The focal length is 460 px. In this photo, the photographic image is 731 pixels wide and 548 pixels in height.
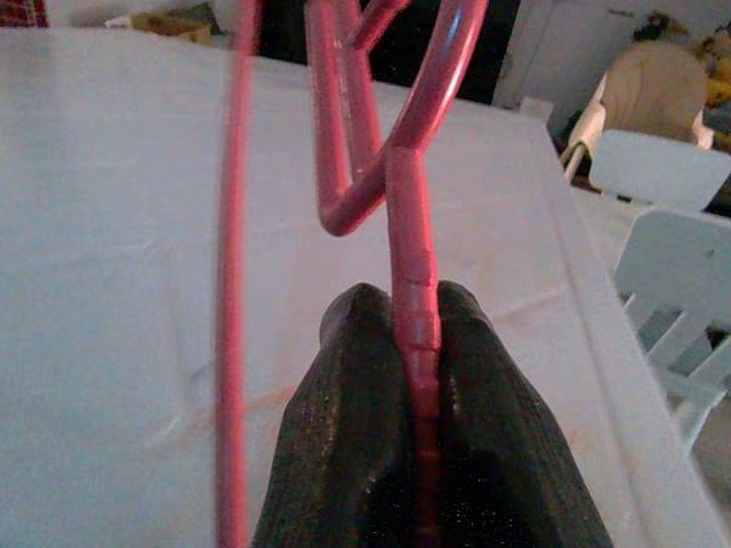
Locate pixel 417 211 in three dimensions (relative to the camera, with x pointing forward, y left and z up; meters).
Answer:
(0.078, -0.008, 0.009)

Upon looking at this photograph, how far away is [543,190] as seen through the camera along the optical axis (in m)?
0.422

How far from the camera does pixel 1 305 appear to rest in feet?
0.594

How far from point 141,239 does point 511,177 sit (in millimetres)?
331

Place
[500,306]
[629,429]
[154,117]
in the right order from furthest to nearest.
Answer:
[154,117], [500,306], [629,429]

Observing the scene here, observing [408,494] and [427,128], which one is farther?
[427,128]

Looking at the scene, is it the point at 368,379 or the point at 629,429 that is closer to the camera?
the point at 368,379

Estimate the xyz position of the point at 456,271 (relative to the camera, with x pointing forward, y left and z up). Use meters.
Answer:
(0.263, -0.050, -0.002)

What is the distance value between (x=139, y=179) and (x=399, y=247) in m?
0.267

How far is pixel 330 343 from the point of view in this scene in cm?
6.9

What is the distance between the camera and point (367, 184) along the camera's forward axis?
0.288 ft

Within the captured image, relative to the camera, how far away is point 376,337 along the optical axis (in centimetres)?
6.9

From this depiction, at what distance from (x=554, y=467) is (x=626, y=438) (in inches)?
5.63

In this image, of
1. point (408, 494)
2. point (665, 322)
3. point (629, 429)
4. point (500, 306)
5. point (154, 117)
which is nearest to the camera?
point (408, 494)

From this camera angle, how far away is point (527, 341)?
21.8 cm

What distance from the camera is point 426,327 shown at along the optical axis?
0.071 metres

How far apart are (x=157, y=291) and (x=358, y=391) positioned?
16.9cm

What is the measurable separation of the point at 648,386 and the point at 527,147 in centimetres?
40.4

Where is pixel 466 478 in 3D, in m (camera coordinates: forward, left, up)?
(0.060, -0.013, -0.028)

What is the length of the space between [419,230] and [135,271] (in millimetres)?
178

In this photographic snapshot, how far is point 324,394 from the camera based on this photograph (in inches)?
2.43

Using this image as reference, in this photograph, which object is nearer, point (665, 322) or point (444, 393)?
point (444, 393)

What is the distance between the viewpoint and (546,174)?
1.538 ft
